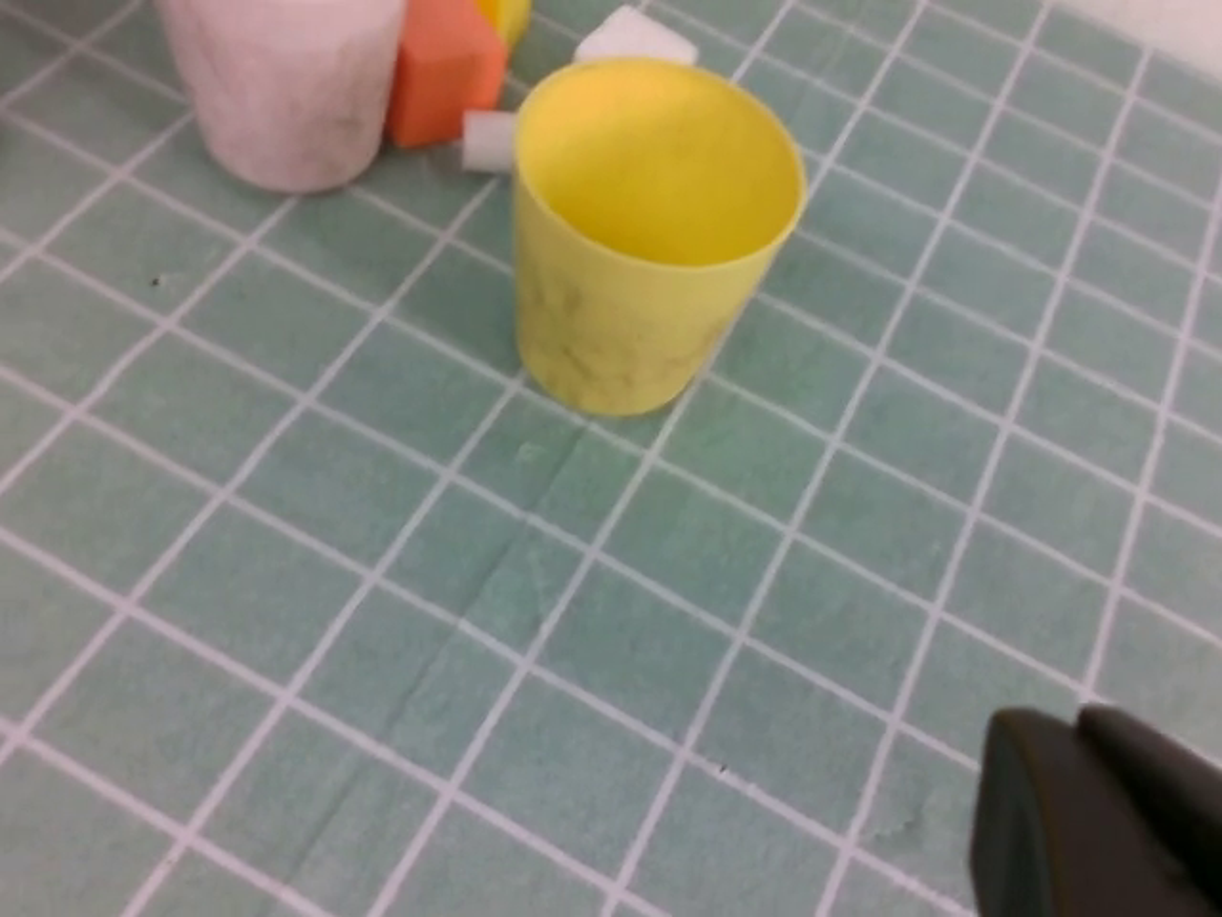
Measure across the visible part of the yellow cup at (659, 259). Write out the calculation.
Physical size: about 9.9 cm
Edge pixels: (659, 62), (659, 405)
Size in pixels = 405 - 62 = 343 px
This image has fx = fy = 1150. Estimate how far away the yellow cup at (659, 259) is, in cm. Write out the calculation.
Depth = focal length * physical size / size in pixels = 1150 * 9.9 / 343 = 33.2 cm
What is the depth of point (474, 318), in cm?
37.2
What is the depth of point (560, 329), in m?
0.326
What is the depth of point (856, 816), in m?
0.311
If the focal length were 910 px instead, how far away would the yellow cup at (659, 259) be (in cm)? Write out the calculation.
Depth = focal length * physical size / size in pixels = 910 * 9.9 / 343 = 26.3 cm
